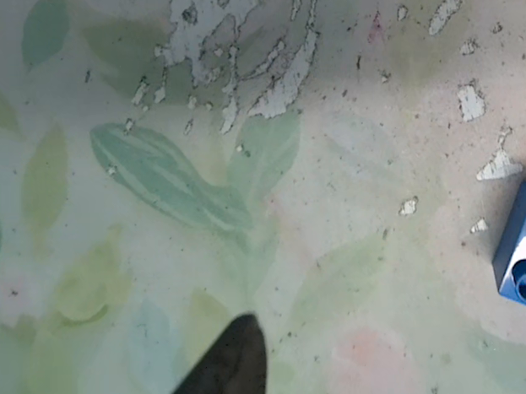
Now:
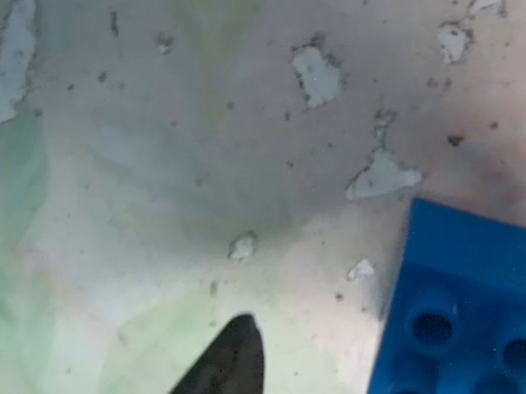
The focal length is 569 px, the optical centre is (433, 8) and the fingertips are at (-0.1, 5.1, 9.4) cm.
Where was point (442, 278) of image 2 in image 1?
out of view
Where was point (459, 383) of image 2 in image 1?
out of view
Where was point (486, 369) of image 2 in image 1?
out of view
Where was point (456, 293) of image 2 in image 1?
out of view
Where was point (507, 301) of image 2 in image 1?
out of view
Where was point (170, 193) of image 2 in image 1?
[370, 168]
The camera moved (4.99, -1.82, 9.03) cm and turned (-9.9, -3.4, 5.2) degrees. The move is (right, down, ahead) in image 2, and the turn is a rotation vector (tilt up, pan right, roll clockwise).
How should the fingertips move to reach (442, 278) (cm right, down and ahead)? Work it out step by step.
Same point in image 1: out of view, so can't triangulate
Depth by eye ≈ 10.1 cm
Right of the camera ≈ 0.2 cm
Down from the camera ≈ 4.5 cm
Offset = (right, down, depth) - fingertips = (0.2, 4.5, 10.1) - (-0.1, 5.1, 9.4) = (0.3, -0.6, 0.7) cm
Is that point where the fingertips would close? maybe
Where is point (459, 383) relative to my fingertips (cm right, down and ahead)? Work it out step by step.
Same point in image 1: out of view, so can't triangulate
Depth by eye ≈ 10.3 cm
Right of the camera ≈ 0.5 cm
Down from the camera ≈ 6.3 cm
Offset = (right, down, depth) - fingertips = (0.5, 6.3, 10.3) - (-0.1, 5.1, 9.4) = (0.6, 1.2, 0.9) cm
Is that point where the fingertips would close? maybe
